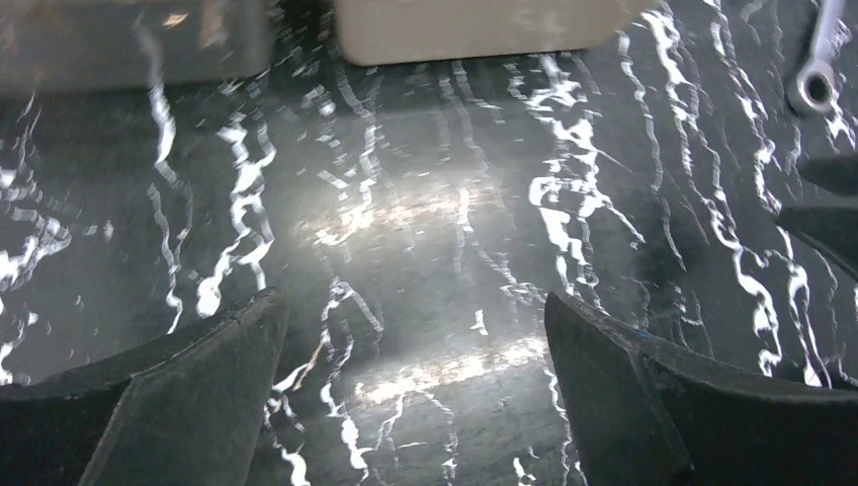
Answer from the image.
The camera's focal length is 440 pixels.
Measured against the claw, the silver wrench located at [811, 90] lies right.
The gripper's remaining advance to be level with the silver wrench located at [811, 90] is 250 mm.
